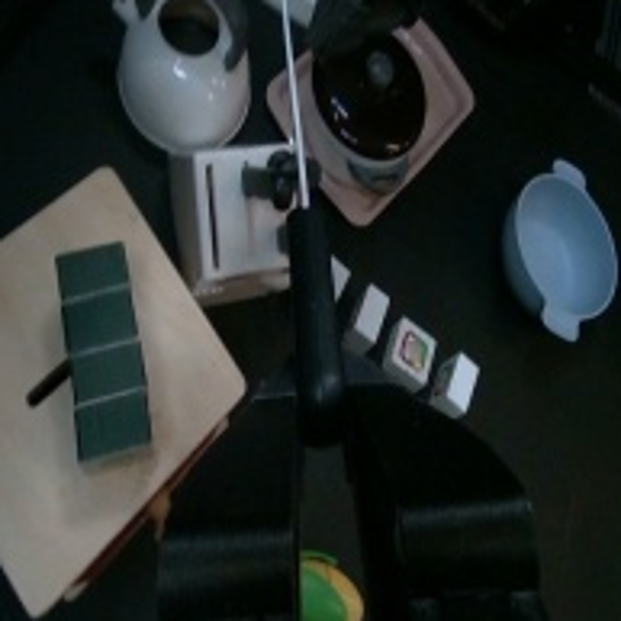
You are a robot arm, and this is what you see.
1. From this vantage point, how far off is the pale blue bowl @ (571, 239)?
52.3 cm
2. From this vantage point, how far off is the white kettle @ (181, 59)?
41.0 cm
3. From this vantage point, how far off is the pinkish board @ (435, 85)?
55.3 cm
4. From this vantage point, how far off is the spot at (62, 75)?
44.0 cm
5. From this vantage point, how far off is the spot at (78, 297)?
26.3 cm
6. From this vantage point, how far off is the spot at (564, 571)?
45.6 cm
